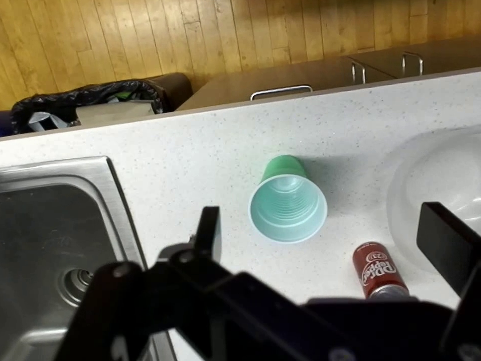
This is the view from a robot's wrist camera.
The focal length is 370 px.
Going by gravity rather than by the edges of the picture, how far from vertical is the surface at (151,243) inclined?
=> 90 deg
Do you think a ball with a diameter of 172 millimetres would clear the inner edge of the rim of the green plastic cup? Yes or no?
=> no
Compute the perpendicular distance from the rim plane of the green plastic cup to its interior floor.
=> 104 millimetres
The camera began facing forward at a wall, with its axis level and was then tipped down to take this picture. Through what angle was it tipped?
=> 67 deg
